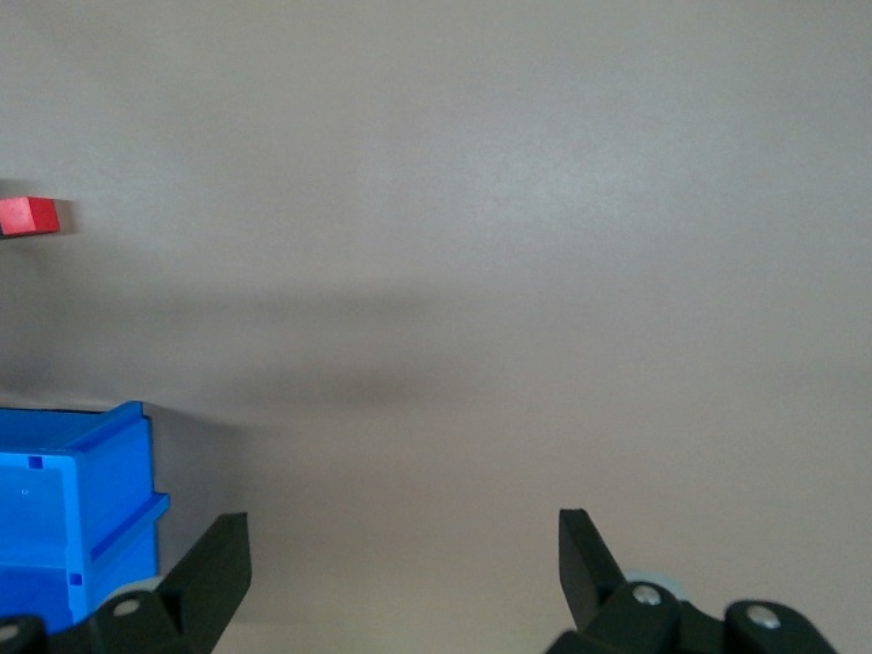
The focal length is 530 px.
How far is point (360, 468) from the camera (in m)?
0.618
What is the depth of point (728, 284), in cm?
55.8
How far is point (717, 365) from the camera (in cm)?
57.5
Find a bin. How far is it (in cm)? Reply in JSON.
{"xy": [75, 504], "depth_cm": 48.2}
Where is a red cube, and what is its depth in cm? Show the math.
Location: (27, 217)
Edges: (30, 196), (30, 235)
Size in pixels = 235 - 196 = 39 px
Physical size ≈ 3.9 cm
Distance = focal length × physical size / size in pixels = 530 × 3.9 / 39 = 53.0 cm
